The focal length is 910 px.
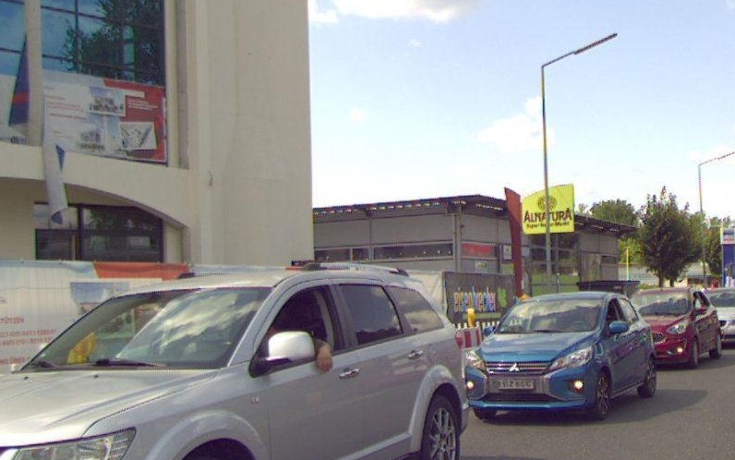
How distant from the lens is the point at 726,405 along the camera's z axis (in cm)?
1036

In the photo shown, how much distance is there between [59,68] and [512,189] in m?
18.4

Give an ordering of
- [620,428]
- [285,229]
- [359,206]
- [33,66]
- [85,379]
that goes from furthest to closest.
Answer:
[359,206], [285,229], [33,66], [620,428], [85,379]

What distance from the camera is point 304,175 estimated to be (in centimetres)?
2738

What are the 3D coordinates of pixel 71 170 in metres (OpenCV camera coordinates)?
(-6.09, -1.16, 19.21)

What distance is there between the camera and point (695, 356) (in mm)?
17515

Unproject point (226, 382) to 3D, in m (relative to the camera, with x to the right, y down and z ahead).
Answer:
(-0.73, 0.76, 4.72)

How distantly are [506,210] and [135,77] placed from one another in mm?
16553

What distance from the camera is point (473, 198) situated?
3647cm

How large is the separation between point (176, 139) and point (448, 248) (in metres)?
14.9

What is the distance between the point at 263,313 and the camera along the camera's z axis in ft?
19.6

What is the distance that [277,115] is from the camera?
26411 mm

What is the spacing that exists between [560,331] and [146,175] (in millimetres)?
13104

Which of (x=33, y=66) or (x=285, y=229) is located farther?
(x=285, y=229)

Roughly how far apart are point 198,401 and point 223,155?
65.5 ft

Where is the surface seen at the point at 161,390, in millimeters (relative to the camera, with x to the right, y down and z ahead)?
(-974, 734, 4330)

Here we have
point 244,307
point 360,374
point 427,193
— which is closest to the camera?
point 244,307

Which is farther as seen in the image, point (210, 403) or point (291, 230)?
point (291, 230)

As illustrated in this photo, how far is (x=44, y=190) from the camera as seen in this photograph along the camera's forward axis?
18.4 m

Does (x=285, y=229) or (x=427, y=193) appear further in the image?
(x=427, y=193)

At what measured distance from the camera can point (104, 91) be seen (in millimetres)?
21620

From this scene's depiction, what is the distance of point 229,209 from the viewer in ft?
78.5

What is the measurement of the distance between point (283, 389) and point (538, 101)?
24367 mm
